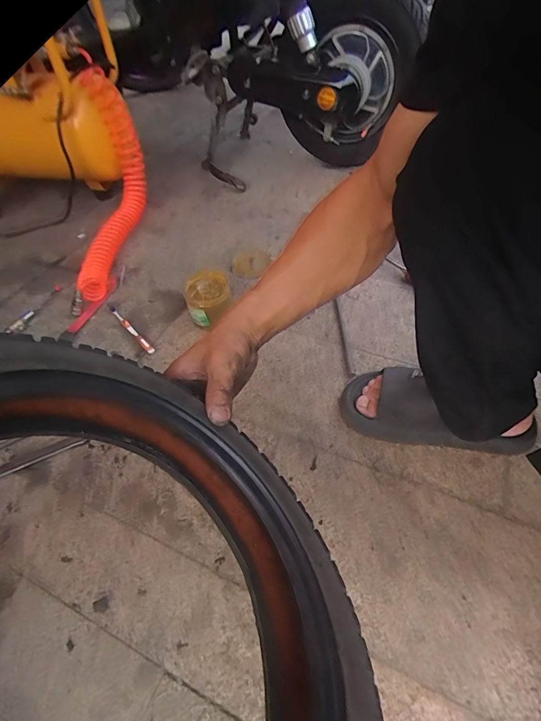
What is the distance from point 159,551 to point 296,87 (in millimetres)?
1112

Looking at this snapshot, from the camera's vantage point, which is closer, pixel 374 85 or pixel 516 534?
pixel 516 534

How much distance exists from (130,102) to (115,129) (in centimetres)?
47.8

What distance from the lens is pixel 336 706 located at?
21.1cm

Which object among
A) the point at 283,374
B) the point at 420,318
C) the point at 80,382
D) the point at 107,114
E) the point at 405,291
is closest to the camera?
the point at 80,382

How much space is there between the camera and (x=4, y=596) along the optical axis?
443 millimetres

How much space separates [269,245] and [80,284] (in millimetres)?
414

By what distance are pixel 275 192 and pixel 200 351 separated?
81.5 centimetres

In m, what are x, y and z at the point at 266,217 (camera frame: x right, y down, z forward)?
(-0.011, -0.364, 0.954)

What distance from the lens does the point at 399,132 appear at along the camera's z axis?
286mm

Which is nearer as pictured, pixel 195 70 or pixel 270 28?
pixel 195 70

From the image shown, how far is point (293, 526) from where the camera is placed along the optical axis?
30.3cm

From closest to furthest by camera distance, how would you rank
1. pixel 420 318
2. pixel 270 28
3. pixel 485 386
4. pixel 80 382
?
pixel 80 382 → pixel 420 318 → pixel 485 386 → pixel 270 28

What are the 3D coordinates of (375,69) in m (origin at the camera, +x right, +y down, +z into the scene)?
(0.251, -0.696, 0.894)

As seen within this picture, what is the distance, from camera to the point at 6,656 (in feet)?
1.34

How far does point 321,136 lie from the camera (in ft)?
3.33

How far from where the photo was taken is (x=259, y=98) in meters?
0.96

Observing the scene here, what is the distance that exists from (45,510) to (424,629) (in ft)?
1.60

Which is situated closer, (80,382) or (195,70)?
(80,382)

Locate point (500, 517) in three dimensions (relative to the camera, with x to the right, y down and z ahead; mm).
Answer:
(285, 195, 465)

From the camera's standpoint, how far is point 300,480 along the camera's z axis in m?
0.51

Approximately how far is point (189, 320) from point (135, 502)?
344mm

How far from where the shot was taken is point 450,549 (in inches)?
17.64
